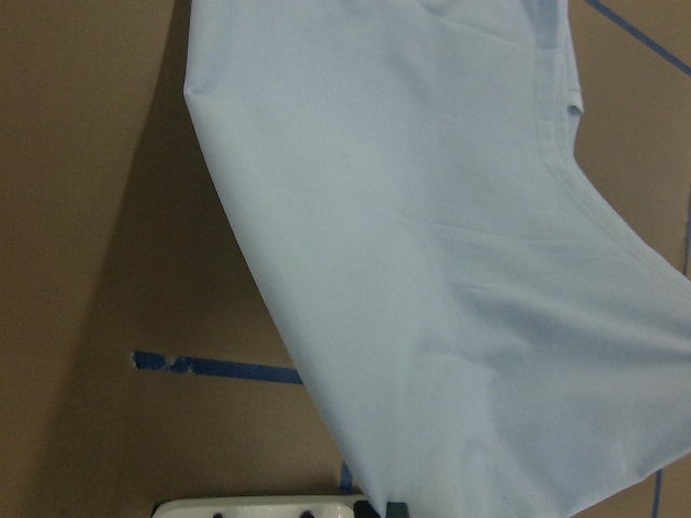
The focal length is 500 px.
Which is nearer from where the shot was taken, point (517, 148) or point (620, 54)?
point (517, 148)

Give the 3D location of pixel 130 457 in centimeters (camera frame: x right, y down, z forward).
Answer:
(-11.7, 10.5, 27.1)

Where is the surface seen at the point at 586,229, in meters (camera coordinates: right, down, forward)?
(0.211, -0.029, 0.440)

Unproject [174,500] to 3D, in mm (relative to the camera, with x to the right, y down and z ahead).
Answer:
(-96, 133, 280)

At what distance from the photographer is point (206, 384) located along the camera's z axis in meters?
0.29

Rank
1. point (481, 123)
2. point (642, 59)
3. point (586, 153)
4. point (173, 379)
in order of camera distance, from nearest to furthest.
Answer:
point (173, 379) → point (481, 123) → point (586, 153) → point (642, 59)

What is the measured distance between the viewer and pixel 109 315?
268mm

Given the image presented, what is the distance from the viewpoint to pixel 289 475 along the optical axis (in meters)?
0.31

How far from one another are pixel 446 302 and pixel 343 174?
11.7 cm

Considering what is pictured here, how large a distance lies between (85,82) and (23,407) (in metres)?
0.17

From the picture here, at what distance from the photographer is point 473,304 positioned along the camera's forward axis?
37.1 cm

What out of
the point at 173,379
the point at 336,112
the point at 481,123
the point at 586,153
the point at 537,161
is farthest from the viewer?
the point at 586,153

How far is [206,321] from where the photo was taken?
29.2 centimetres

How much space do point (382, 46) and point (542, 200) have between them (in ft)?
0.60

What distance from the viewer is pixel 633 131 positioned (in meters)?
0.49

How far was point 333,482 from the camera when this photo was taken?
12.90 inches

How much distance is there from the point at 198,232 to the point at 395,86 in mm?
175

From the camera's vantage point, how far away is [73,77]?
26.3 cm

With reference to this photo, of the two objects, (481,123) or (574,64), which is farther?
(574,64)

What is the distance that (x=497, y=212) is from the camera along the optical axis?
393mm

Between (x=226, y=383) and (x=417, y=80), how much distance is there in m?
0.25

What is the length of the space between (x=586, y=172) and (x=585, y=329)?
14.7 centimetres

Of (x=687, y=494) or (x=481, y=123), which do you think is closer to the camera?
(x=481, y=123)
